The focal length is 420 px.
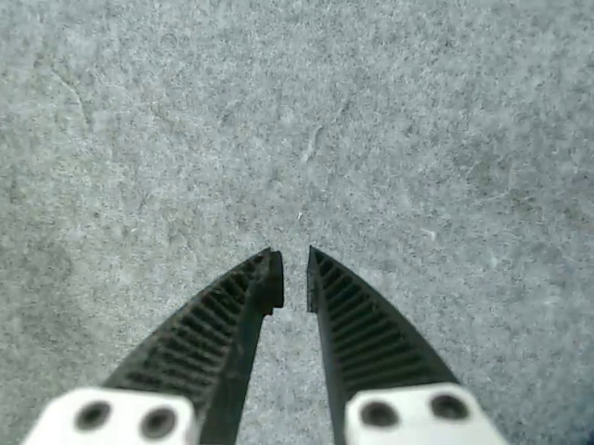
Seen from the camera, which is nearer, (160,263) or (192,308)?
(192,308)

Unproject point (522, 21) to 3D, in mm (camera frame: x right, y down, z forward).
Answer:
(108, -92, 199)

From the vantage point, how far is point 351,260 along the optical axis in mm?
222

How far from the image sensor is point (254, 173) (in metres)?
0.221

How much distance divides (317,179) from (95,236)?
5.05 inches

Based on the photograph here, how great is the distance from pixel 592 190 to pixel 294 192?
146 millimetres

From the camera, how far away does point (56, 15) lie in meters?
0.223

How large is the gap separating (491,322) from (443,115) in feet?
0.358

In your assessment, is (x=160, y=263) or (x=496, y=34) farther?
(x=160, y=263)

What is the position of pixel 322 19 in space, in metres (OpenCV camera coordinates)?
(0.015, -0.096, 0.208)

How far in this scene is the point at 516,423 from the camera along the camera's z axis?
226 mm

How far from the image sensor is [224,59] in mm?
215

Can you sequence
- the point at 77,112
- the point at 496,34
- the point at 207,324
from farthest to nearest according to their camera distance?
the point at 77,112 → the point at 496,34 → the point at 207,324

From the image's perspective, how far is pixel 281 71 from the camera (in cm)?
21.3

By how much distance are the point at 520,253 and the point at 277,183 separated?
0.128 meters

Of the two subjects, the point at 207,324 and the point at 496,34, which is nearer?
the point at 207,324

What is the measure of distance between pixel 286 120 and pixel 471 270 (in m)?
0.122

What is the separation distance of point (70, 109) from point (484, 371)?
0.261 m

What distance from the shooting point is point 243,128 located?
0.219 metres

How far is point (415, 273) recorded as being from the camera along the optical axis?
0.219 m

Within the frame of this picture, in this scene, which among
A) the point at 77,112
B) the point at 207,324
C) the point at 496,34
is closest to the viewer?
the point at 207,324

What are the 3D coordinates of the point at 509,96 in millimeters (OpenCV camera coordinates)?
(104, -57, 204)

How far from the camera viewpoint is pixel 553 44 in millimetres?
198
